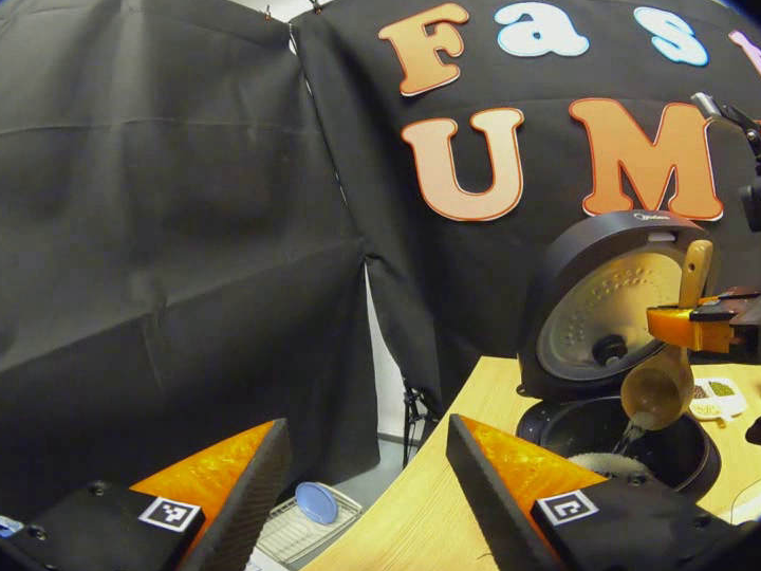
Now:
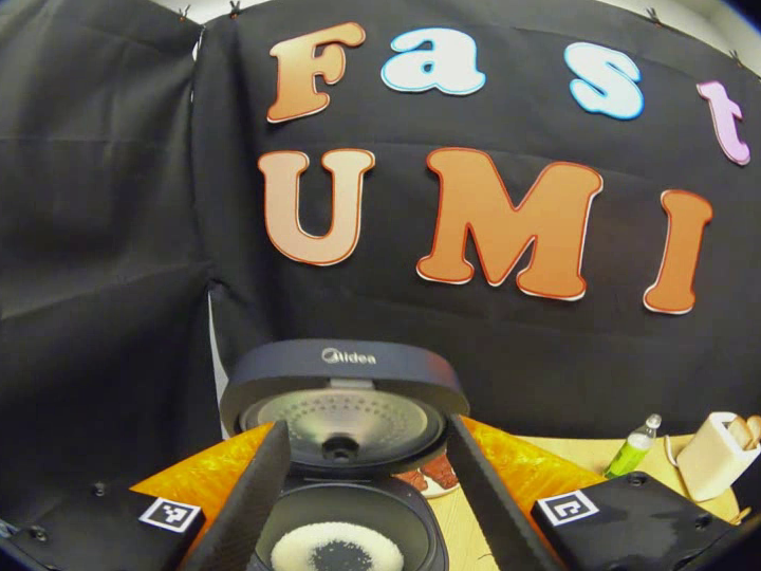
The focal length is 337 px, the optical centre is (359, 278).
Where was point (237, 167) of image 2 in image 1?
[372, 145]
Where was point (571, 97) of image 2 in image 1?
[657, 51]
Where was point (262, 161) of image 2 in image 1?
[406, 132]
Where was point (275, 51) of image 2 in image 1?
[384, 34]
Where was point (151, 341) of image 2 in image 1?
[320, 321]
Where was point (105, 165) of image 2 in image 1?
[252, 146]
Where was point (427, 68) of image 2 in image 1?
[536, 35]
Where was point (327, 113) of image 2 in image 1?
[460, 82]
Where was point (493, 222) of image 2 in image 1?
[638, 157]
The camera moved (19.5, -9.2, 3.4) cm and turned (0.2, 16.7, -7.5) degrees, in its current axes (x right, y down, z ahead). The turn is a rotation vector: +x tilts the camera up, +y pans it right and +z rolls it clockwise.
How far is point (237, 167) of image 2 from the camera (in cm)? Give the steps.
Same point in image 1: (372, 145)
Lens distortion: too large to triangulate
Depth ≈ 86.9 cm
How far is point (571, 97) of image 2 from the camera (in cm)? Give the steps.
Same point in image 1: (657, 51)
Lens distortion: too large to triangulate
Depth ≈ 50.4 cm
